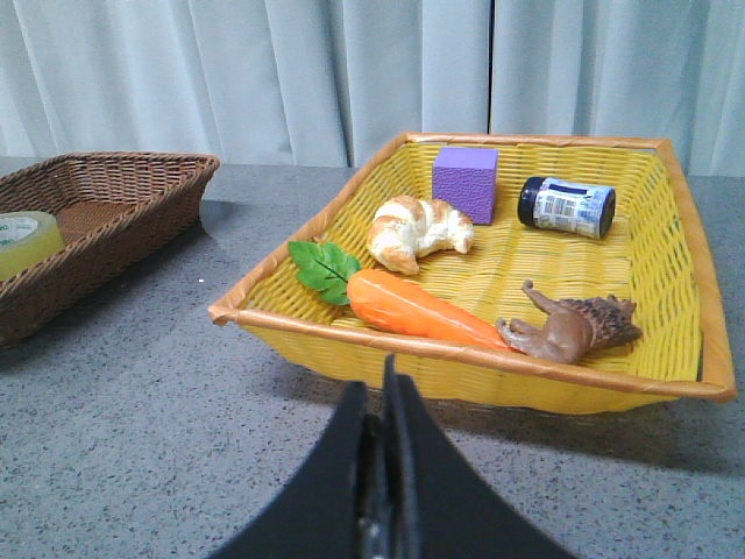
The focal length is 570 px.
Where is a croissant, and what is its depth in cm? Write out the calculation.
Position in the image: (412, 227)
Edges: (369, 230), (471, 242)
Span in pixels = √((471 - 369)² + (242 - 230)²) = 103 px
Actual span ≈ 9.5 cm
Distance from the camera = focal length · actual span / span in pixels = 570 · 9.5 / 103 = 52.6 cm
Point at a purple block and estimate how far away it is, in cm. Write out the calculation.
Position in the image: (463, 171)
Edges: (433, 183), (495, 186)
Span in pixels = √((495 - 433)² + (186 - 183)²) = 62 px
Actual span ≈ 6.0 cm
Distance from the camera = focal length · actual span / span in pixels = 570 · 6.0 / 62 = 55.2 cm
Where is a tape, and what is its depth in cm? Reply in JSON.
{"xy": [29, 233], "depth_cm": 50.3}
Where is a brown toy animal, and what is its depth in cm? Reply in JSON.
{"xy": [580, 326], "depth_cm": 36.8}
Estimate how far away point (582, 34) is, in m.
0.670
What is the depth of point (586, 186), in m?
0.529
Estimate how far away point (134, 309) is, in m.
0.505
